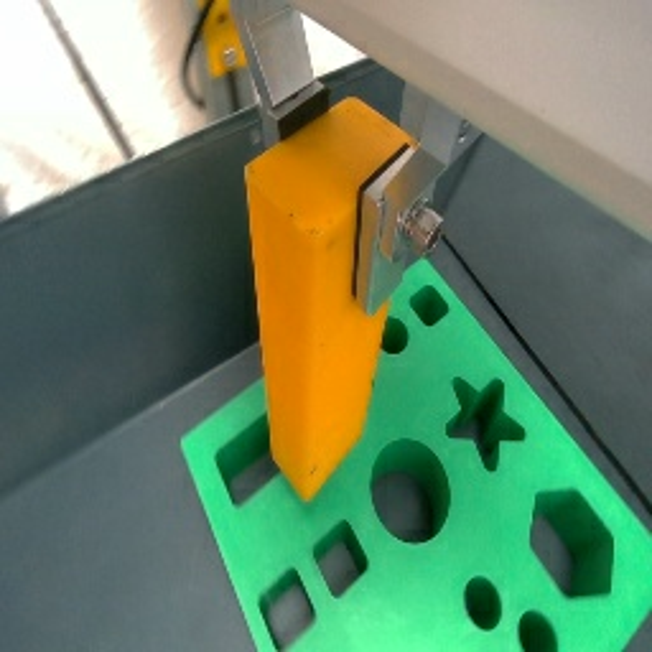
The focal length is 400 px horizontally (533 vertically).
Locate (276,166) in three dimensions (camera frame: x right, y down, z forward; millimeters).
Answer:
(-14, -40, 132)

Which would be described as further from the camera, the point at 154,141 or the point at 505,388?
the point at 154,141

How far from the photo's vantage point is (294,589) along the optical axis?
0.28 meters

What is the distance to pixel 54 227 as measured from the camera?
252mm

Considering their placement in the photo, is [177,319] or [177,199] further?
[177,319]

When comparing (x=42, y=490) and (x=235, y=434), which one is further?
(x=42, y=490)

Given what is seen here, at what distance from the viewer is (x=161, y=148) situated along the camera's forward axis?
26.5 centimetres

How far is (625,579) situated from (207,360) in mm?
319

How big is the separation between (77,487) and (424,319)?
1.008ft

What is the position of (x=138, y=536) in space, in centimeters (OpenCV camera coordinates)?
(-13.6, 11.9, 29.8)

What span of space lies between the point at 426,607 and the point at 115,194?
0.28 meters

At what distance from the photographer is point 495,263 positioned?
38.3cm

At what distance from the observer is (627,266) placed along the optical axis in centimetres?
31.3

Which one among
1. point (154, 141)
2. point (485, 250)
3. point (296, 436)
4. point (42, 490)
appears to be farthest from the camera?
point (485, 250)

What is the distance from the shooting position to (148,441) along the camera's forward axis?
32.9 centimetres

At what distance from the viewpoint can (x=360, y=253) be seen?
0.13 m

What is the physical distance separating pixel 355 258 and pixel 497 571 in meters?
0.19

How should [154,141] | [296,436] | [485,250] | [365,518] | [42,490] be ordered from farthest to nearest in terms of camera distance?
[485,250] → [154,141] → [42,490] → [365,518] → [296,436]

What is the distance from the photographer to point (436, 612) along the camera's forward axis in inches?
9.12

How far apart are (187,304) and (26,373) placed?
0.12 metres

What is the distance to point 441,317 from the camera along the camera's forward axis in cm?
33.7

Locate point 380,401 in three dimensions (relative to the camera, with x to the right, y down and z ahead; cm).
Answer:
(4.5, 4.1, 29.0)

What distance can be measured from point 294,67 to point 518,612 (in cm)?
24.9
